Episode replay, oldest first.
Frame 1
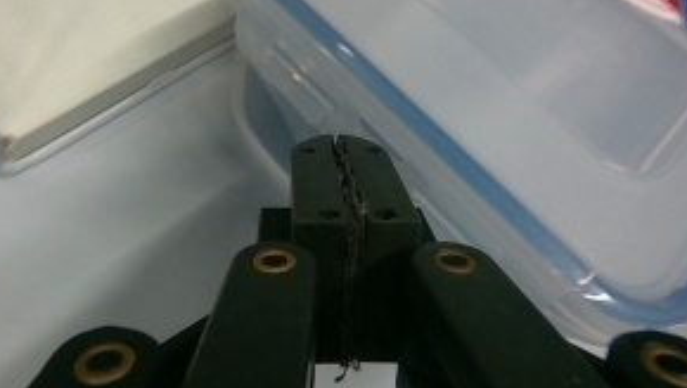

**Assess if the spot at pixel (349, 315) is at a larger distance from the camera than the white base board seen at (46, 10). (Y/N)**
N

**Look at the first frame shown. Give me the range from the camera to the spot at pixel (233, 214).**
The camera's distance to the spot at pixel (233, 214) comes out to 15.3 cm.

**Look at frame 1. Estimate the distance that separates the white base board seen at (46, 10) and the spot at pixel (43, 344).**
The estimated distance from the spot at pixel (43, 344) to the white base board seen at (46, 10) is 10.1 cm.

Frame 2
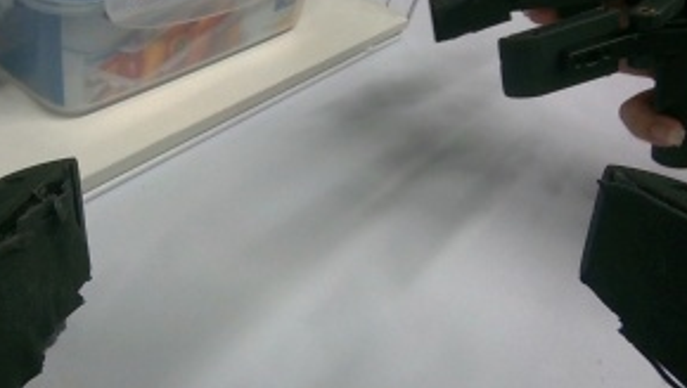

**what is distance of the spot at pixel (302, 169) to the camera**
Along the camera's viewing axis, the spot at pixel (302, 169) is 26.8 cm out.

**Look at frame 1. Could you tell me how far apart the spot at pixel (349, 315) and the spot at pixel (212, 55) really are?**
Measured in 3D, the distance from the spot at pixel (349, 315) to the spot at pixel (212, 55) is 12.0 cm.

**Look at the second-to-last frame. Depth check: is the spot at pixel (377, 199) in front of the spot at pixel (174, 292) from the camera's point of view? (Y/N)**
Y

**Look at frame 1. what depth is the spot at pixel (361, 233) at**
Looking through the camera, the spot at pixel (361, 233) is about 8.1 cm away.

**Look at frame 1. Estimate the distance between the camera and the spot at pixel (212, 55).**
The spot at pixel (212, 55) appears at a camera distance of 17.2 cm.

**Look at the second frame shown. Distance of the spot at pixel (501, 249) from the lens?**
From the lens, the spot at pixel (501, 249) is about 27.3 cm away.

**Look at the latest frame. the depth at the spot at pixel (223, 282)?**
The distance from the camera to the spot at pixel (223, 282) is 20.6 cm.

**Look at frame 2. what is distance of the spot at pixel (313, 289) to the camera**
The camera is separated from the spot at pixel (313, 289) by 21.9 cm.

